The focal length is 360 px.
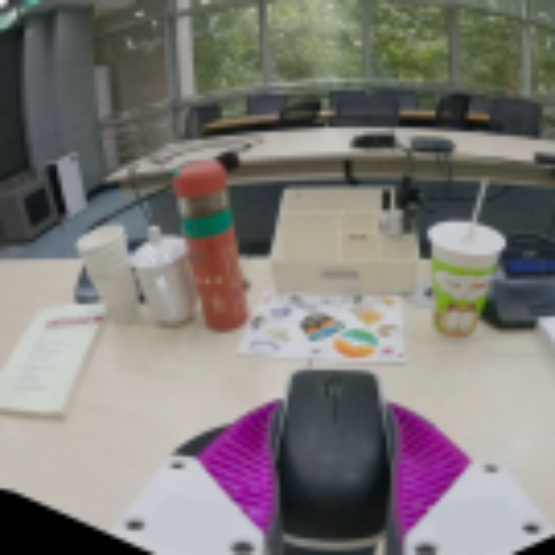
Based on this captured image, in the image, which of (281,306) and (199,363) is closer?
(199,363)

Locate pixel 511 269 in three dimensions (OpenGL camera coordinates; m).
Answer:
(0.336, 0.011, -0.442)

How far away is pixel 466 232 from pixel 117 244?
0.466 metres

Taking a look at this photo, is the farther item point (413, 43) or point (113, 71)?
point (113, 71)

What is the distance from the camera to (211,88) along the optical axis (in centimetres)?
470.2

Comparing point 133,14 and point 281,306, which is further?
point 133,14

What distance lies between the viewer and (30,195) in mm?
3362

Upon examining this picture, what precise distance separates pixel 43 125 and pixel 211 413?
5.080 meters

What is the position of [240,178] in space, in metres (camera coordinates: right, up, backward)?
(-0.181, 0.456, -1.633)

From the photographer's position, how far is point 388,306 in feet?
1.639

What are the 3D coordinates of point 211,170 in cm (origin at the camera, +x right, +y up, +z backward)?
(-8.0, 12.5, -40.8)

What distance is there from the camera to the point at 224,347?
47.0cm

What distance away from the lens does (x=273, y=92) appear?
15.186 ft

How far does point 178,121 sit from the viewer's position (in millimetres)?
4906

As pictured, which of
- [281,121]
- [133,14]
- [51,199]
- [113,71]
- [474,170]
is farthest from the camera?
[113,71]

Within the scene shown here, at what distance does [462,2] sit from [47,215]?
6.253 metres

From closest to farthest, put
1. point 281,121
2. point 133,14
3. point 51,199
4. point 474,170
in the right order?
point 474,170
point 281,121
point 51,199
point 133,14

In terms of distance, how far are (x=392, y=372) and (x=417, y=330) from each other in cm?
8.5

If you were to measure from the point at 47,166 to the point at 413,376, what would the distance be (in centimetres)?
474.5

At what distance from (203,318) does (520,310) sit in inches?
17.45

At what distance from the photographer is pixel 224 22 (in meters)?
4.168

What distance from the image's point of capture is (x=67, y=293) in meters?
0.652

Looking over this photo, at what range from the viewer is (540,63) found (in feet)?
11.862
